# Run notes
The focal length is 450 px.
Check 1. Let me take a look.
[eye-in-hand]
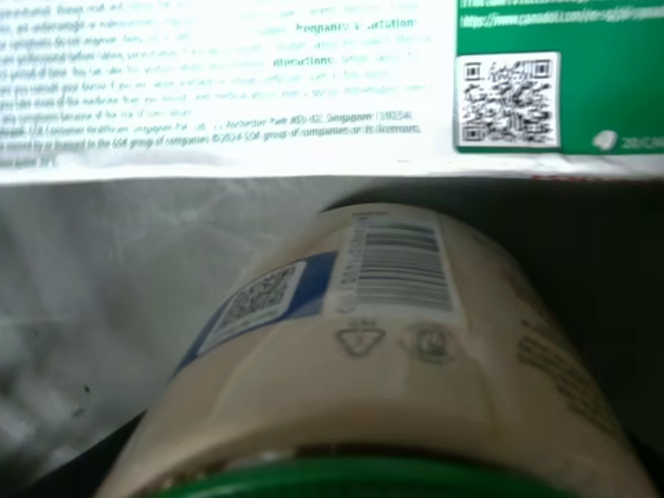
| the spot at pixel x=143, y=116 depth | 7.0 centimetres |
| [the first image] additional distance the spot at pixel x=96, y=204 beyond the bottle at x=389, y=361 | 5.6 centimetres |
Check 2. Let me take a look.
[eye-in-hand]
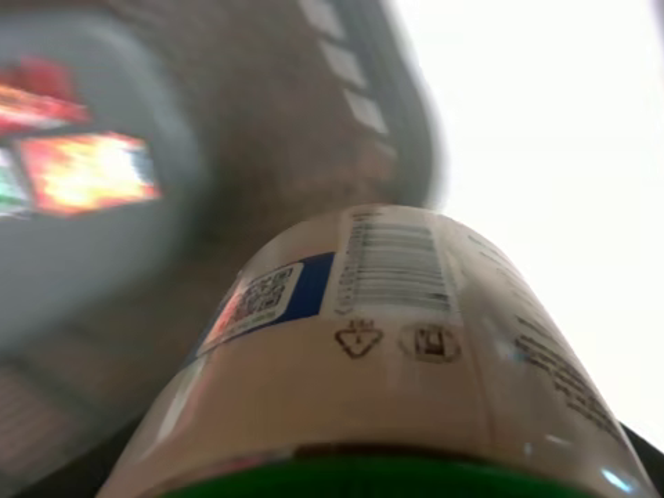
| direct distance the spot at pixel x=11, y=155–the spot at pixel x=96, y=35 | 13.4 centimetres |
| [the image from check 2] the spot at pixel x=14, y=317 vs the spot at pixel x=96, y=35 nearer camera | the spot at pixel x=14, y=317 |
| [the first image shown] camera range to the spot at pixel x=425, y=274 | 6.7 centimetres |
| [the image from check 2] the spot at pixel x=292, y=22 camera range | 31.9 centimetres |
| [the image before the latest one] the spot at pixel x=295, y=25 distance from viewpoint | 6.2 centimetres |
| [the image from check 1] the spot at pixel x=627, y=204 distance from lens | 7.8 centimetres |
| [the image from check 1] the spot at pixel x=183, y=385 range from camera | 6.4 centimetres |
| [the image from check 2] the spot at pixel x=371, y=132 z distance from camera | 32.2 centimetres |
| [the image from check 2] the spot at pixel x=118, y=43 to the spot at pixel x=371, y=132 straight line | 26.6 centimetres |
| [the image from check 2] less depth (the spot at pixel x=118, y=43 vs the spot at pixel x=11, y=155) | the spot at pixel x=11, y=155 |
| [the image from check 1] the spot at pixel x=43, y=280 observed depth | 12.0 centimetres |
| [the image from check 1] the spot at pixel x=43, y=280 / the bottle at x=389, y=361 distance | 10.4 centimetres |
